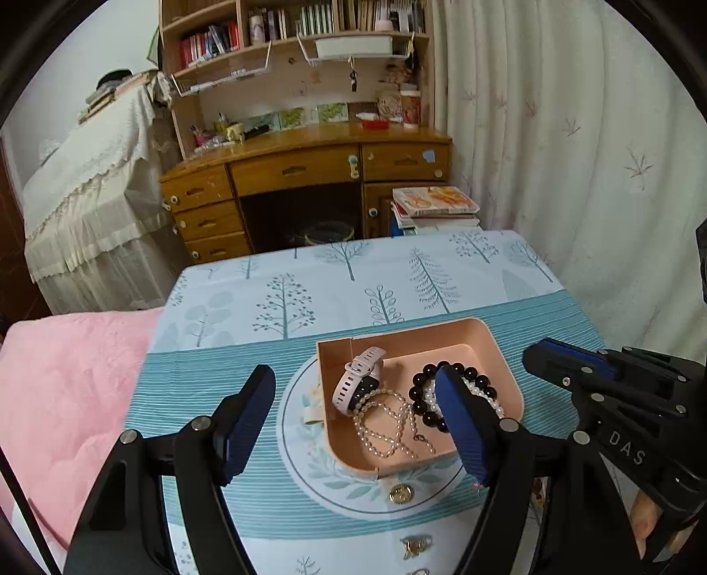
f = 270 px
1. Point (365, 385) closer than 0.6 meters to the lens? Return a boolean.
true
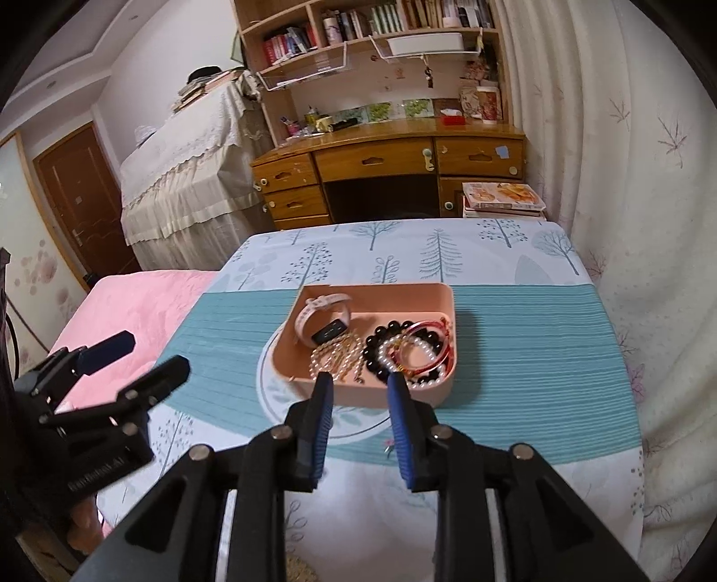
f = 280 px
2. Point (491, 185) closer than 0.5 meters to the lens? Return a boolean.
false
